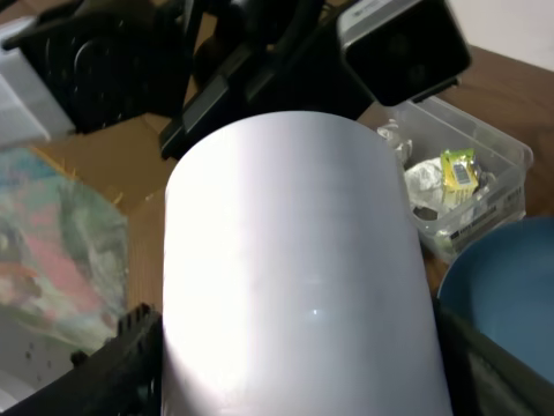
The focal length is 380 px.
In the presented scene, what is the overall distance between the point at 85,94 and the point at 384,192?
16.9 centimetres

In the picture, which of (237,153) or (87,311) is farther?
(87,311)

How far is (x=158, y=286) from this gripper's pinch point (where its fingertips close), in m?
0.67

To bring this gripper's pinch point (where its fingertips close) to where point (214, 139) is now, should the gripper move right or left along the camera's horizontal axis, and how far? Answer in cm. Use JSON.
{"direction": "left", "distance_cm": 1.9}

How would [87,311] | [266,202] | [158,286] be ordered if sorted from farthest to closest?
1. [87,311]
2. [158,286]
3. [266,202]

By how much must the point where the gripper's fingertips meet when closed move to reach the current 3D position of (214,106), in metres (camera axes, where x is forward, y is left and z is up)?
(0.058, 0.029, 0.075)

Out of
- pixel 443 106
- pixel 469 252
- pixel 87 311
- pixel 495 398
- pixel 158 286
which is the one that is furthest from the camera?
pixel 87 311

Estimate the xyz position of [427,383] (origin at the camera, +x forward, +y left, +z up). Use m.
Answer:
(0.075, -0.031, -0.036)

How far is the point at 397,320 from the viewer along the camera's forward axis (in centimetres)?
7.7

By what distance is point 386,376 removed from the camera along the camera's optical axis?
0.230 ft

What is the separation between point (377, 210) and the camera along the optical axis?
8.8 centimetres

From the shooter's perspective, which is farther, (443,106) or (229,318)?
(443,106)

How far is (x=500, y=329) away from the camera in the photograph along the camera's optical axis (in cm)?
35.5

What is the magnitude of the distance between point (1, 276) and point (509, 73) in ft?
4.00

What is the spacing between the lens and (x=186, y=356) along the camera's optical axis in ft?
0.26

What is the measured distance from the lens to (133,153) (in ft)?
2.96

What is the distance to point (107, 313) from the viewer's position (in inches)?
42.90

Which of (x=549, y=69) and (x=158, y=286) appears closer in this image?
(x=549, y=69)

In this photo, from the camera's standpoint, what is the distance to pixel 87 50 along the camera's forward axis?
0.593 feet

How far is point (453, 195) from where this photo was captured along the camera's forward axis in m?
0.45

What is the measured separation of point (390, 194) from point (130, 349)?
69 millimetres

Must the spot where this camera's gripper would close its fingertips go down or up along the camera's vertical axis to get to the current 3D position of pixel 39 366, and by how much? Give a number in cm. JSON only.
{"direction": "down", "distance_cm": 14.4}

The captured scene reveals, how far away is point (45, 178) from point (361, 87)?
3.079 ft

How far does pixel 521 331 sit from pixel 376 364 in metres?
0.36

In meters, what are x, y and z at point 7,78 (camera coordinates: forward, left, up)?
(0.184, 0.130, 0.063)

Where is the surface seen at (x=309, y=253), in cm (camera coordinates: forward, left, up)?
(7.7, -0.7, -0.9)
